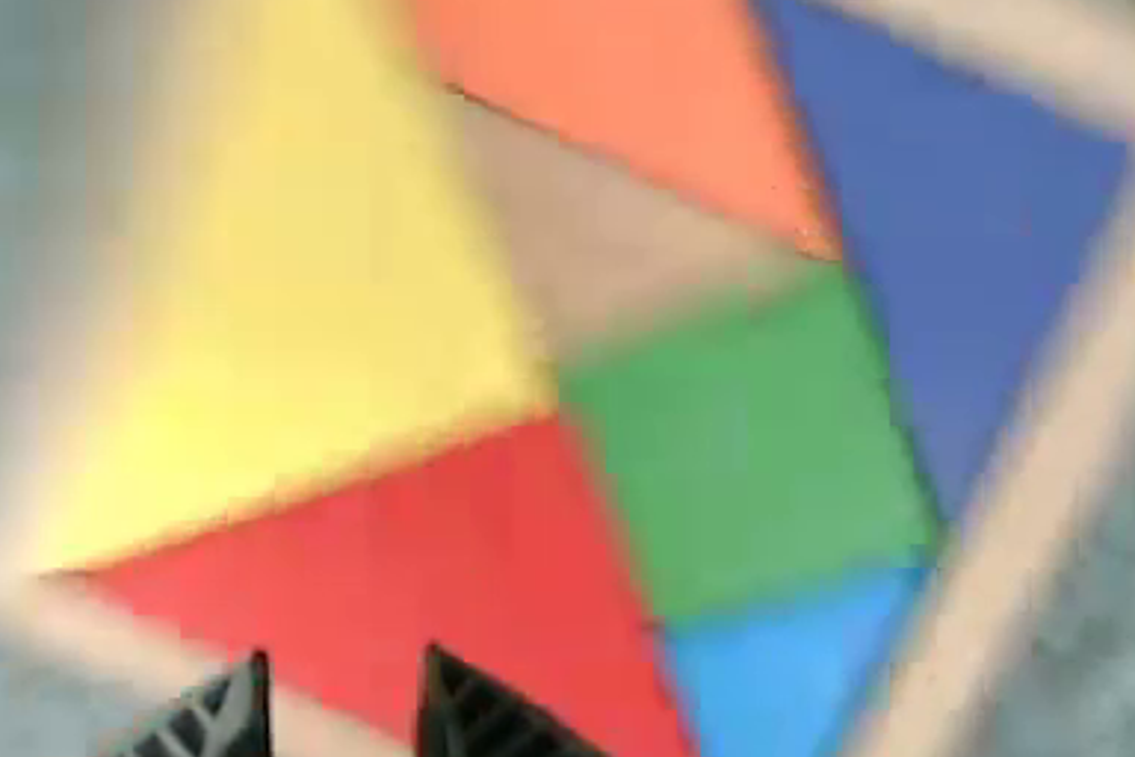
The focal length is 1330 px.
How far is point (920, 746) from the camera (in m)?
0.166
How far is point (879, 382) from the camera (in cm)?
15.8
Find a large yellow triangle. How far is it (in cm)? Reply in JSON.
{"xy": [329, 329], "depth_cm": 16.9}
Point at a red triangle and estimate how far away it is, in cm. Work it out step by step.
Location: (480, 551)
Edge pixels: (394, 734), (500, 433)
Span in pixels = √((500 - 394)² + (734 - 433)²) = 319 px
Real span ≈ 4.4 cm
Distance = focal length × real span / span in pixels = 1330 × 4.4 / 319 = 18.3 cm
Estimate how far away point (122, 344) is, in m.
0.175
